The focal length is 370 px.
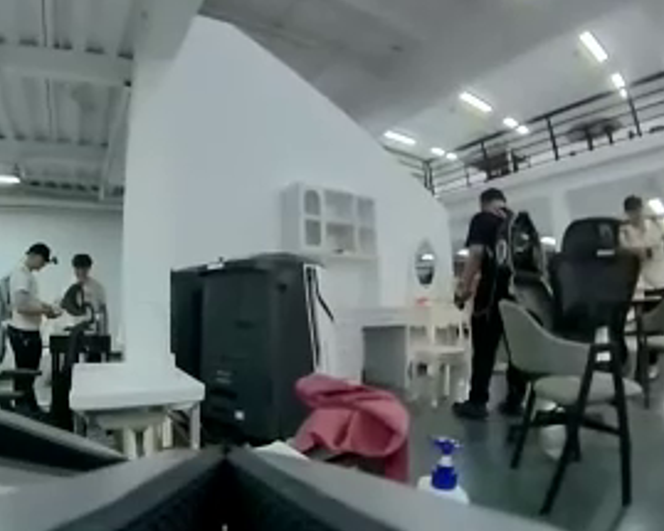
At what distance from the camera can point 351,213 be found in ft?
11.893

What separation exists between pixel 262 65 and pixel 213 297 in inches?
106.27

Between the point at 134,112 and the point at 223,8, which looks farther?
the point at 223,8

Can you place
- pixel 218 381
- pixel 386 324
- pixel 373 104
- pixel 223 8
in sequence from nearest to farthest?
pixel 218 381 < pixel 386 324 < pixel 223 8 < pixel 373 104

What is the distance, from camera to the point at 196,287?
2155mm

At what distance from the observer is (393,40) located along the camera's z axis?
268.12 inches

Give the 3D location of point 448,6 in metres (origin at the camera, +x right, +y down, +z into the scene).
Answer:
(2.260, -4.533, 5.950)

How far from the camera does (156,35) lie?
1.763 meters

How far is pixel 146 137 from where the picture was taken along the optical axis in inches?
74.05

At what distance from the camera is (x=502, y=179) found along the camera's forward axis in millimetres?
5998

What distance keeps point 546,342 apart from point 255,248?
2286 mm

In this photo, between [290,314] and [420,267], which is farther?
[420,267]

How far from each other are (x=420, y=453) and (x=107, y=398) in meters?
1.576

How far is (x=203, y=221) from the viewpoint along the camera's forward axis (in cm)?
273.2

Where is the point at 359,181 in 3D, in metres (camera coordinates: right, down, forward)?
(0.308, -0.905, 4.043)

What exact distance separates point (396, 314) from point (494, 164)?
4571mm

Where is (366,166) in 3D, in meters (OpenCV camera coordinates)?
(0.407, -1.102, 4.173)

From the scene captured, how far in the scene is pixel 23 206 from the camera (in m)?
3.323

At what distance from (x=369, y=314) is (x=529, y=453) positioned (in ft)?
5.480

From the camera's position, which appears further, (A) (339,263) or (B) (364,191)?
(B) (364,191)

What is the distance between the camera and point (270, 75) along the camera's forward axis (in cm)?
348.6

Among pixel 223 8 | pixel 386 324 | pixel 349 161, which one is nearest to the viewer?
pixel 386 324

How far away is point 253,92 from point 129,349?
2669 mm
